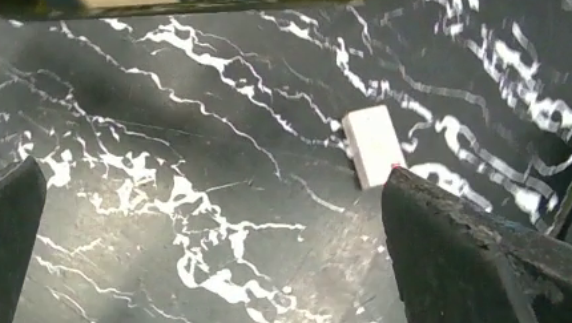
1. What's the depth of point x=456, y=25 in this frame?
0.482 metres.
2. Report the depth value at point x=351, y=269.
0.412 metres.
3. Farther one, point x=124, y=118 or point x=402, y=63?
Point x=402, y=63.
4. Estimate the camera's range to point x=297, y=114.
0.429 metres.
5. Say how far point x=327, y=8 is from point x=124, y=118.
0.184 metres.
